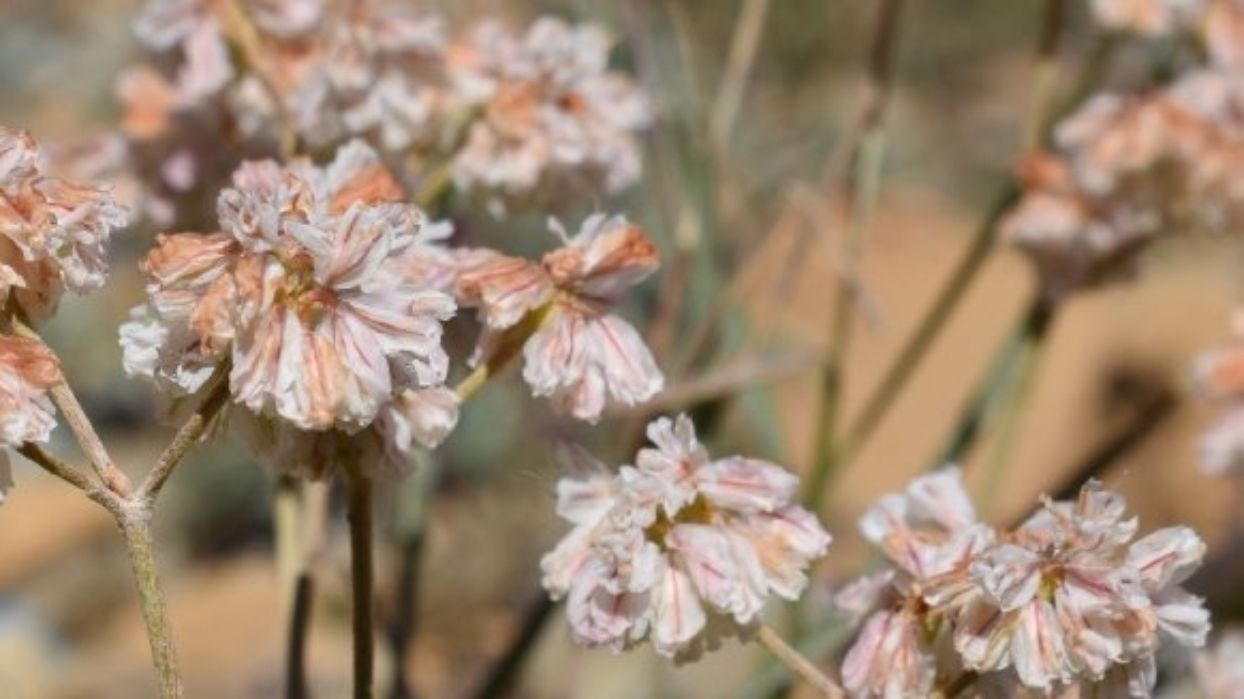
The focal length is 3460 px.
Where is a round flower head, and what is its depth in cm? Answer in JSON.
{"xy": [306, 306], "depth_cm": 23.4}
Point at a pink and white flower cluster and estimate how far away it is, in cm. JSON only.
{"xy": [370, 90], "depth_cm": 29.5}
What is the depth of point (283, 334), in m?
0.233
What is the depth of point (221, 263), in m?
0.234
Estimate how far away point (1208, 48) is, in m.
0.333
